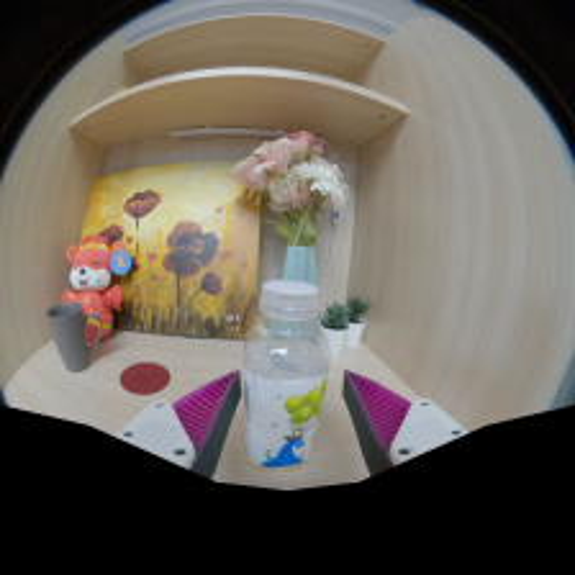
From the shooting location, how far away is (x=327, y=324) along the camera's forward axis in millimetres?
438

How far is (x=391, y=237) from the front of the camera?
0.396m

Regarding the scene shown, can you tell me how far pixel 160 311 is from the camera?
42.3cm

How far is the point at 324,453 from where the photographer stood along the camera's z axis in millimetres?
190

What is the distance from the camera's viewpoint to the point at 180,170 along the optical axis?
43.3 cm

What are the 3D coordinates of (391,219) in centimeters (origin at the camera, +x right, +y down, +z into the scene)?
(20.2, -13.2, 39.3)

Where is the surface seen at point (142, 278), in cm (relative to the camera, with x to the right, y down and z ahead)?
(-31.8, -1.8, 41.6)

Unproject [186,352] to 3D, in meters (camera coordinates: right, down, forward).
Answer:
(-0.192, 0.125, 0.380)

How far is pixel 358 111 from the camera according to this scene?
1.064ft

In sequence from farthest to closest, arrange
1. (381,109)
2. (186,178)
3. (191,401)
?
(186,178) → (381,109) → (191,401)

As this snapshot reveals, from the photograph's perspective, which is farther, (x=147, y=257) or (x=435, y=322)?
(x=147, y=257)

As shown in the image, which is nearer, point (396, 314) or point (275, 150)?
point (275, 150)

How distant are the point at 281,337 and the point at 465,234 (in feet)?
0.863

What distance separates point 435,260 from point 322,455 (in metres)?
0.298

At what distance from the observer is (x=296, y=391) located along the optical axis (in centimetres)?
13.6

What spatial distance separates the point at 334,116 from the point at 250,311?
458 mm

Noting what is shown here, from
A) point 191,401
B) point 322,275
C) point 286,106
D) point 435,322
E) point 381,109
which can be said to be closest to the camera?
point 191,401

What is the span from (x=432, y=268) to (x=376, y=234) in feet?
0.635

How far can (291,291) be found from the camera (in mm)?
142

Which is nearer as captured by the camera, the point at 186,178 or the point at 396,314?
the point at 396,314

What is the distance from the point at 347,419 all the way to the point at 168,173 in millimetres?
600

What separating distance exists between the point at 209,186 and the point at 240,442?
0.482 m

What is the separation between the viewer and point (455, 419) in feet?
0.620
